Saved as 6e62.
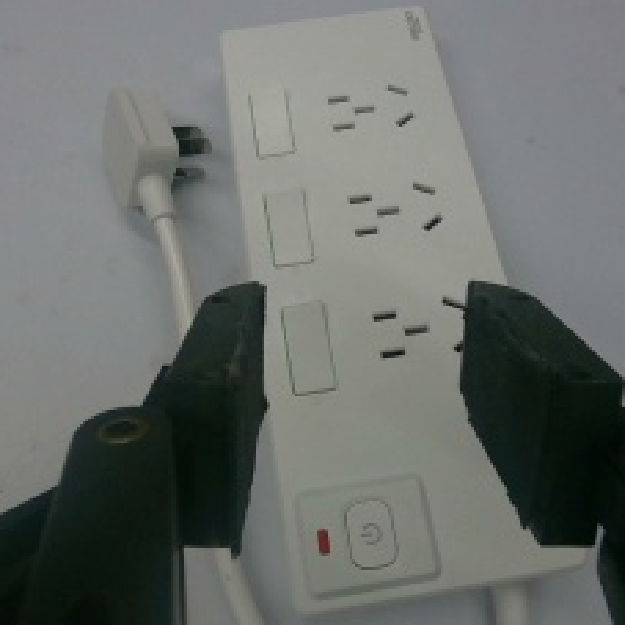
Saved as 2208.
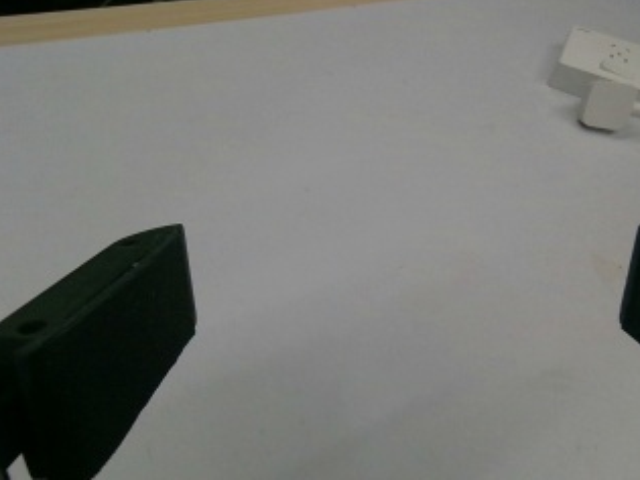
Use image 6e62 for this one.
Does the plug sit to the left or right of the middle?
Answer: left
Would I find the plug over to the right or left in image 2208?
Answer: right
